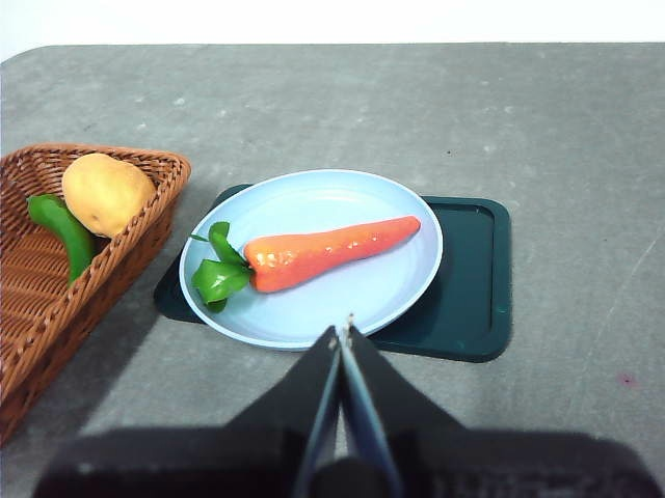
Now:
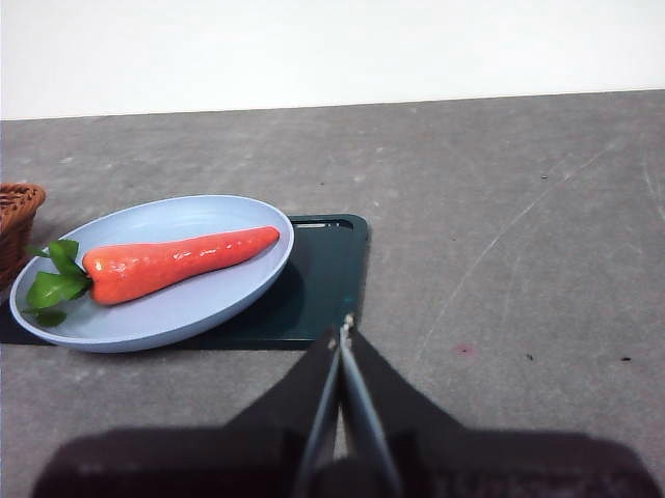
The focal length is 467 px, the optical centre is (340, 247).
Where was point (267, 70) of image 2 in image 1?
[379, 0]
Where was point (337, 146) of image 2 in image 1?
[459, 102]
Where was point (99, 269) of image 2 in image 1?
[260, 262]
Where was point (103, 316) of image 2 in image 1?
[262, 303]
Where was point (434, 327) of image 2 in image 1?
[593, 349]
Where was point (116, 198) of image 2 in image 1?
[239, 155]
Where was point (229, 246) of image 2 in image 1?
[374, 238]
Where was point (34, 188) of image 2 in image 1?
[180, 160]
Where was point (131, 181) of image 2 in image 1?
[249, 134]
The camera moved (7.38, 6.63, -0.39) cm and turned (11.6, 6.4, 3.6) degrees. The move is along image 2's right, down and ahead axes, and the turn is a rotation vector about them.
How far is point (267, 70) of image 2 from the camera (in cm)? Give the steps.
In image 1: (379, 0)
Lens distortion: small
Corrected for the turn = (379, 0) rotated by (-11.6, -6.4, -3.6) degrees = (314, 111)
Parallax in x = 314 - 267 = 47 px
Pixels from centre = 314 - 340 = -26 px
Depth = (focal length × move right - pixels from centre × move ahead) / parallax = (467 × 7.38 - (-26) × (-0.39)) / 47 = (3446.46 - 10.14) / 47 = 3436.32 / 47 = 73.1 cm
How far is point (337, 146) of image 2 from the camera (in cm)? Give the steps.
In image 1: (459, 102)
Lens distortion: small
Corrected for the turn = (459, 102) rotated by (-11.6, -6.4, -3.6) degrees = (395, 198)
Parallax in x = 395 - 337 = 58 px
Pixels from centre = 395 - 340 = 55 px
Depth = (focal length × move right - pixels from centre × move ahead) / parallax = (467 × 7.38 - 55 × (-0.39)) / 58 = (3446.46 - (-21.45)) / 58 = 3467.91 / 58 = 59.8 cm
